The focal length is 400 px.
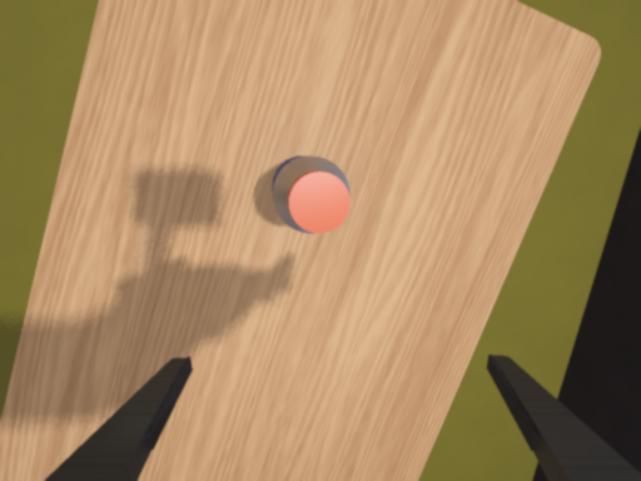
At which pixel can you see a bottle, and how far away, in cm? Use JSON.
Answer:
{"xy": [311, 194], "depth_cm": 19.6}

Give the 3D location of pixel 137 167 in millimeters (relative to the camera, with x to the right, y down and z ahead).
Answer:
(-134, -53, 294)

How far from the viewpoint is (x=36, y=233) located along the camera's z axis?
296 mm

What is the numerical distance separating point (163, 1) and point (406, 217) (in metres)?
0.23

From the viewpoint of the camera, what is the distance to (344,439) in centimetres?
36.4

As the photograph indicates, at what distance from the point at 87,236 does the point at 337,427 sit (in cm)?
26.1

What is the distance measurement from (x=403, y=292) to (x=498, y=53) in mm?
201

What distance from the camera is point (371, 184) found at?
0.32m

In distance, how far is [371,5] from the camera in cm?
29.1

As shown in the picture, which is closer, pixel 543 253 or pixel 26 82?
pixel 26 82

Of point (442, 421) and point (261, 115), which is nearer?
point (261, 115)

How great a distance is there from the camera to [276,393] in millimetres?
346

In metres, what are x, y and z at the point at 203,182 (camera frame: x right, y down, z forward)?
(-0.088, -0.044, 0.302)

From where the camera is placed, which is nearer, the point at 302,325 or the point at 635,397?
the point at 302,325

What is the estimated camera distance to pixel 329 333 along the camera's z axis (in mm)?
341

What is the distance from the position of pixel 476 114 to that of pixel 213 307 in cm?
25.8

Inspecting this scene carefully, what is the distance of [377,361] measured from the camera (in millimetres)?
351

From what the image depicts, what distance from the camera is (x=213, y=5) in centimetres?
27.9
